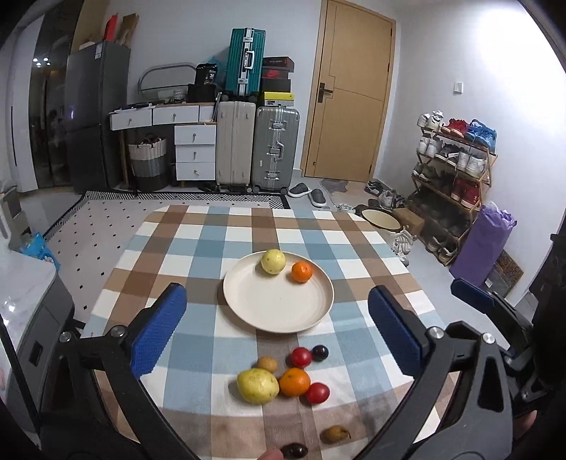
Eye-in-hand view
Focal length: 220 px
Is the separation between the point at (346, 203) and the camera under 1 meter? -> no
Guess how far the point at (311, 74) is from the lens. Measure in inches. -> approx. 77.5 inches
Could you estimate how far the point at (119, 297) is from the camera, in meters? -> approx. 0.340 meters
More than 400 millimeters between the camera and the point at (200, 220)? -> yes
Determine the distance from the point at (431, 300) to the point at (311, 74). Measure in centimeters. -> approx. 237.0 centimeters
